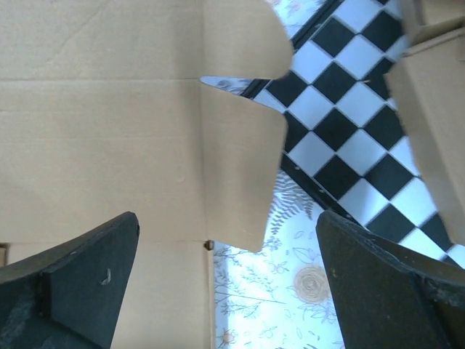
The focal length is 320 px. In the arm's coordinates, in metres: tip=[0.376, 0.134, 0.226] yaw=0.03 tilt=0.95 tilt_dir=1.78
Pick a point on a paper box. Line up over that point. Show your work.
Paper box: pixel (434, 17)
Spot straight below the gripper: (263, 207)
Gap right in the image ≈ 0.143 m
Gap up in the image ≈ 0.158 m
Image right, in the arm's axes = (cos(yaw), sin(yaw)) = (cos(0.03), sin(0.03)) = (1.000, 0.030)
Image up, in the arm's axes = (-sin(yaw), cos(yaw)) = (-0.030, 1.000)
Move = gap right · image right + gap up · image up = 0.143 · (1.000, 0.030) + 0.158 · (-0.030, 1.000) = (0.138, 0.162) m
Target = tip + move = (0.376, 0.134) + (0.138, 0.162) = (0.514, 0.296) m
Distance to move = √(0.138² + 0.162²) = 0.213 m
Lined up already (within 0.02 m)? 0.213 ≥ 0.02, so no
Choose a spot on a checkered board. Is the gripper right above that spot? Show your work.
Checkered board: pixel (349, 163)
Spot straight below the gripper: (263, 207)
Gap right in the image ≈ 0.075 m
Gap up in the image ≈ 0.042 m
Image right, in the arm's axes = (cos(yaw), sin(yaw)) = (cos(0.03), sin(0.03)) = (1.000, 0.030)
Image up, in the arm's axes = (-sin(yaw), cos(yaw)) = (-0.030, 1.000)
Move = gap right · image right + gap up · image up = 0.075 · (1.000, 0.030) + 0.042 · (-0.030, 1.000) = (0.074, 0.044) m
Target = tip + move = (0.376, 0.134) + (0.074, 0.044) = (0.450, 0.178) m
Distance to move = √(0.074² + 0.044²) = 0.086 m
Lined up (within 0.02 m)? 0.086 ≥ 0.02, so no
